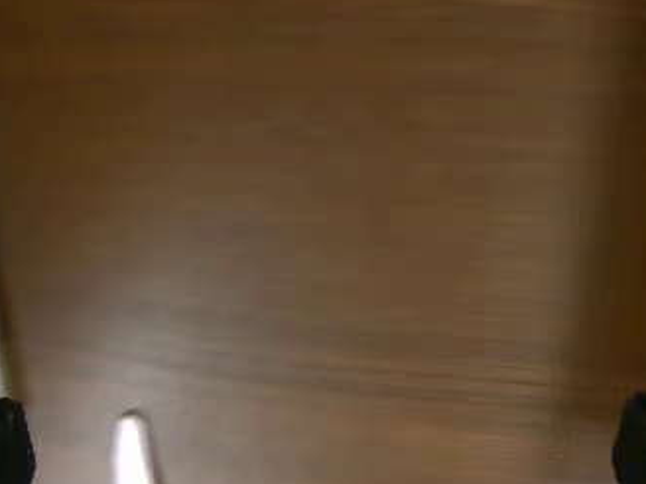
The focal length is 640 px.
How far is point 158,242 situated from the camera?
0.903 ft

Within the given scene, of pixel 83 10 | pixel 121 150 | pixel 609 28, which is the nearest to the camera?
pixel 609 28

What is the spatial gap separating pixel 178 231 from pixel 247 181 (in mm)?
39

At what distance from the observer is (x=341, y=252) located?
26.1cm

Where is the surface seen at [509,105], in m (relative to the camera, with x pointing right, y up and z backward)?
(0.066, 0.049, -0.225)

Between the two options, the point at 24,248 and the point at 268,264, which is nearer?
the point at 268,264

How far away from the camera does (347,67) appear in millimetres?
230

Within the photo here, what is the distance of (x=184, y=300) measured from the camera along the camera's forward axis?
0.934ft

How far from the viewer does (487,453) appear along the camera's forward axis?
0.287 meters

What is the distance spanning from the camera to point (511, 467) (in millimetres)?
287

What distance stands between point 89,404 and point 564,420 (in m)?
0.223

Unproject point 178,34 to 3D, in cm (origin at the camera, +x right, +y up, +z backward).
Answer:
(-5.5, 7.9, -23.7)

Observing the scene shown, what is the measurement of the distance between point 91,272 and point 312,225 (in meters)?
0.106

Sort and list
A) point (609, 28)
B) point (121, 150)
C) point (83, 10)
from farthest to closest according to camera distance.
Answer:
point (121, 150)
point (83, 10)
point (609, 28)

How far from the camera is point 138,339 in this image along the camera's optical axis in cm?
29.9

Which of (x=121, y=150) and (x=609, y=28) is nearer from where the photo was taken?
(x=609, y=28)

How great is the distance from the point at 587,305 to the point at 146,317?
188 mm

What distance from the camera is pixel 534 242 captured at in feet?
0.799

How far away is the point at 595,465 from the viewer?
279mm

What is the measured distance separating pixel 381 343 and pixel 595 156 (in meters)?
0.114

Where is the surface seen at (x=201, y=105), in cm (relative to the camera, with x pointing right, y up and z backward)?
(-4.7, 5.3, -24.7)

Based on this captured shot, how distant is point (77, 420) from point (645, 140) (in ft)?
0.945
